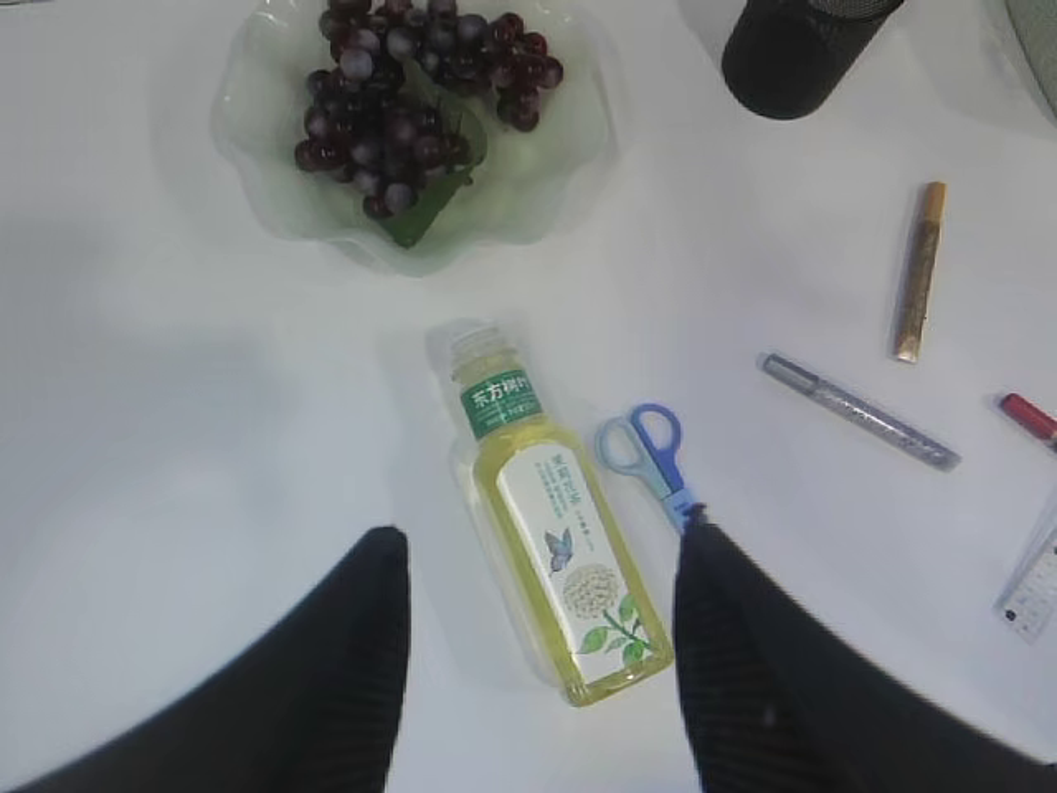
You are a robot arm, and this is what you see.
[request] how wide is the bottle at x=603, y=636, more than 3 centimeters?
[reply] Yes
[request] The scissors at x=654, y=466 is how far from the camera in centimetres? Leave out the unit.
[reply] 48.5
[request] Between the silver glitter glue stick at x=843, y=403 and the bottle at x=603, y=636, which is further from where the shot was taken?
[reply] silver glitter glue stick
[request] Estimate the physical length of the bottle at x=603, y=636 from the picture. I need it in centimetres. Leave out the unit.
[reply] 20.0
